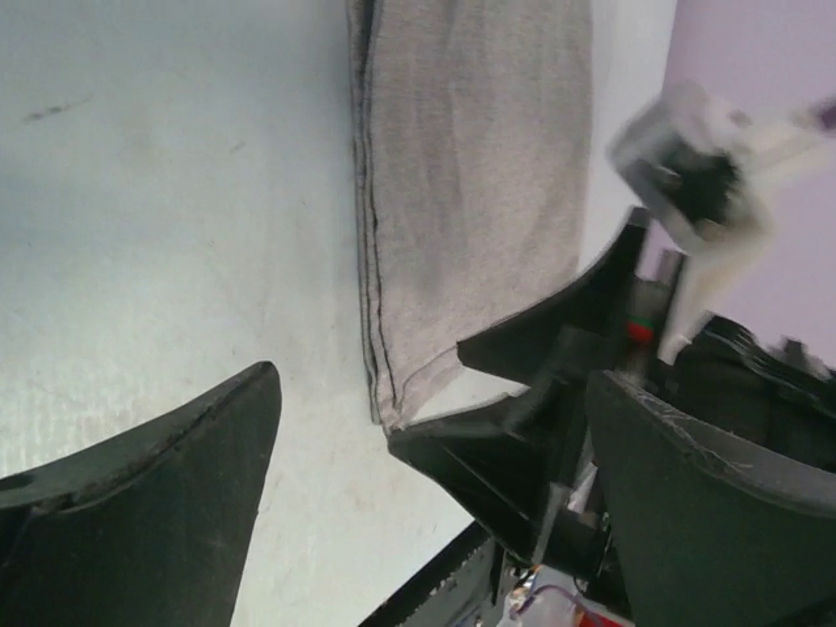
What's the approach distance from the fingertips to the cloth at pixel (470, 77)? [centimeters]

22.0 cm

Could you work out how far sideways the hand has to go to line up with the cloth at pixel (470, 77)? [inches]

Right: 0.8 in

